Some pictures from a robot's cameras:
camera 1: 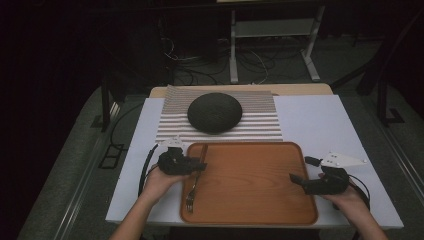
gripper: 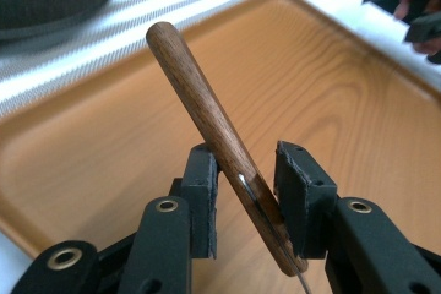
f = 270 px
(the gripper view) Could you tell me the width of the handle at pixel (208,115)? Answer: About 1.1cm across.
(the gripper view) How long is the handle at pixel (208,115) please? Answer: 9.6cm or so.
